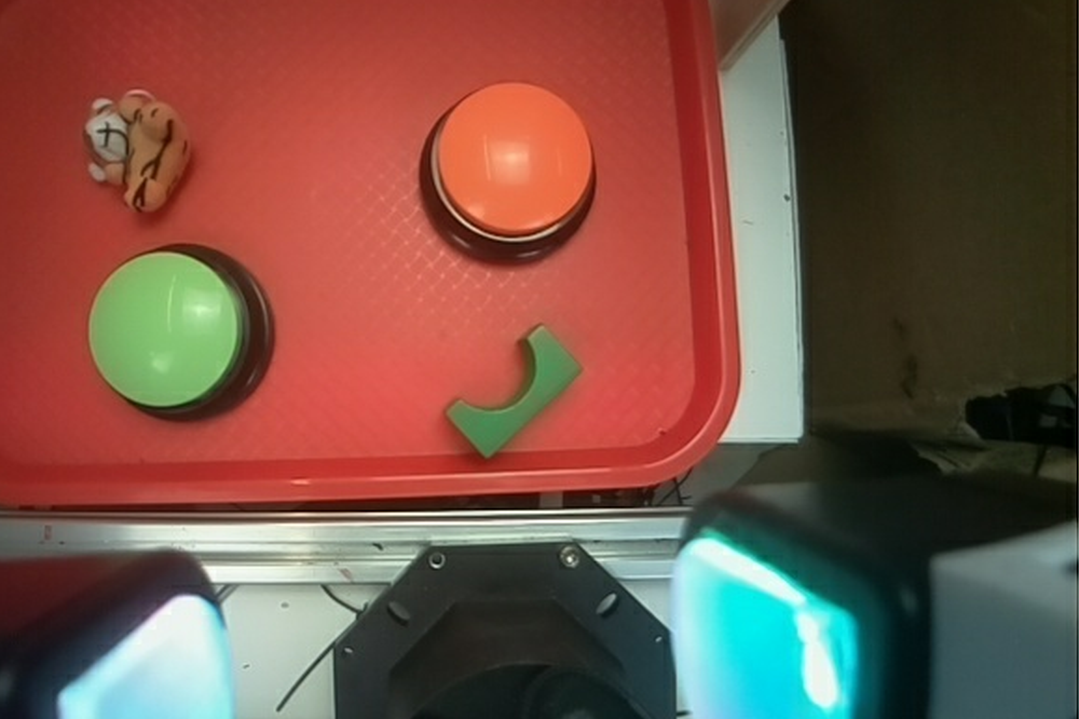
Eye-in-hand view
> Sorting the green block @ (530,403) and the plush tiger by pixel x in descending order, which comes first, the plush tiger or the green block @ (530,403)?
the green block
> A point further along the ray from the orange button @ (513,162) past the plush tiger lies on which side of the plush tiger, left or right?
left
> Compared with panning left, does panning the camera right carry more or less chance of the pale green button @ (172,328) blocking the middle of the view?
less
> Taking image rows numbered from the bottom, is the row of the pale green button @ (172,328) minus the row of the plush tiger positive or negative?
negative
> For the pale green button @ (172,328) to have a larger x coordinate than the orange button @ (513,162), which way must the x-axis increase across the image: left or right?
left
